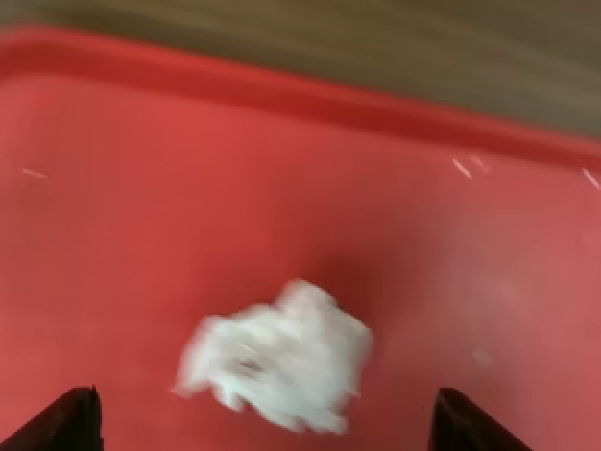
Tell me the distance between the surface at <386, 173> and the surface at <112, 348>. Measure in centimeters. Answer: 13.5 cm or so.
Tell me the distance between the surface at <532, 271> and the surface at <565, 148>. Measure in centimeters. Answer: 6.1 cm or so.
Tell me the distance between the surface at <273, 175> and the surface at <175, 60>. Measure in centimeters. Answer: 6.2 cm or so.
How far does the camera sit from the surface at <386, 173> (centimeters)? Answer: The surface at <386, 173> sits about 27.2 cm away.
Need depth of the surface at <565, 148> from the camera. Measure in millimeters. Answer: Roughly 289 mm.
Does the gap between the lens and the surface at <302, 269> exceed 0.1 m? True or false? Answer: true
